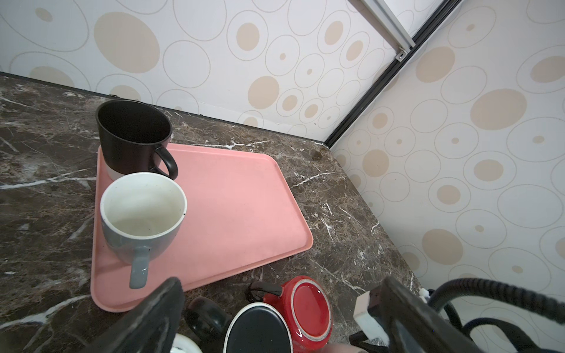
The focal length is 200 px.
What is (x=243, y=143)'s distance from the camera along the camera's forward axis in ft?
1.84

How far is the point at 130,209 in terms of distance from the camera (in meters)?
0.26

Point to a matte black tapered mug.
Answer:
(131, 137)

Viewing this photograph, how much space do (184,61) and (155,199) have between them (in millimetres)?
345

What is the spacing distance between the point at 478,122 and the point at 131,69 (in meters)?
0.91

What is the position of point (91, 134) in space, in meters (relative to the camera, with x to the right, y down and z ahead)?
(-0.327, -0.068, 0.341)

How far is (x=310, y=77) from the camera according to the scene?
0.64 m

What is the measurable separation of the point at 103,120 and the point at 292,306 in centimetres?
34.4

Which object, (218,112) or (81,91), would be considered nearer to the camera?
(81,91)

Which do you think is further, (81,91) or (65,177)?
(81,91)

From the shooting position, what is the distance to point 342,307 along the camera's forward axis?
0.40m

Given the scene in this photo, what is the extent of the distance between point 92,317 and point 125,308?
0.099 ft

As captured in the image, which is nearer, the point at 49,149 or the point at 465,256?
the point at 49,149

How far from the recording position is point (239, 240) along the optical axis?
14.47 inches

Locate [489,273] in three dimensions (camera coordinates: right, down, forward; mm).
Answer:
(590, 257, 555)

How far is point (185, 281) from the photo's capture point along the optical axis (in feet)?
0.93

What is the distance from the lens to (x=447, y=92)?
0.63 meters

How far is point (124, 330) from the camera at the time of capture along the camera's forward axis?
0.06m
